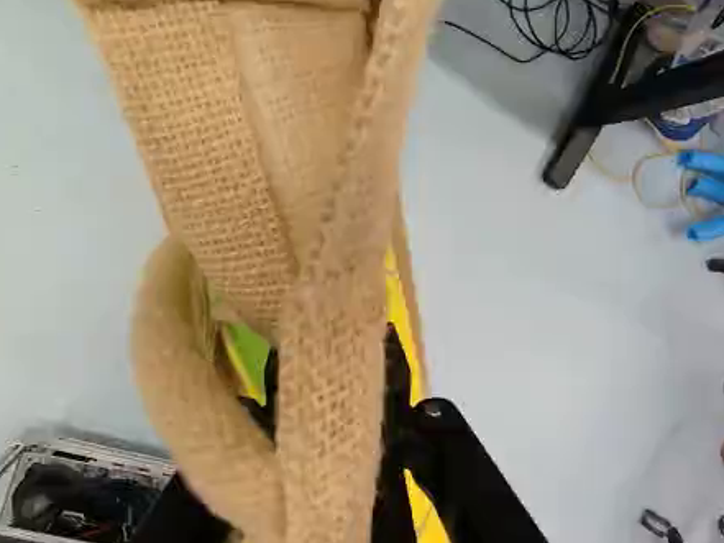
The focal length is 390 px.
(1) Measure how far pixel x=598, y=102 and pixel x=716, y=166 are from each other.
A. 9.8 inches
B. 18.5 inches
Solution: B.
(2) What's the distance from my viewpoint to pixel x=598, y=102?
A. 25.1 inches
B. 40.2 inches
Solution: B.
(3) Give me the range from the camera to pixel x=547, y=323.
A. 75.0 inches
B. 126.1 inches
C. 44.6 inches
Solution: C.
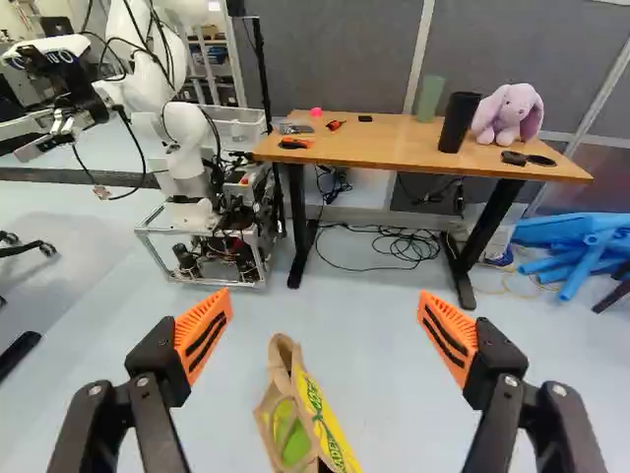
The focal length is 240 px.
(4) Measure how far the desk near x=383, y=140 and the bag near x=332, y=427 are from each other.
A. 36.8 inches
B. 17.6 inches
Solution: A.
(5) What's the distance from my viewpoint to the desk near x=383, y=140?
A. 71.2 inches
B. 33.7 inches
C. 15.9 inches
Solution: B.
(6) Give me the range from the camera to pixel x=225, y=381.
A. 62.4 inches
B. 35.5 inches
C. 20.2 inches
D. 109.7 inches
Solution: B.
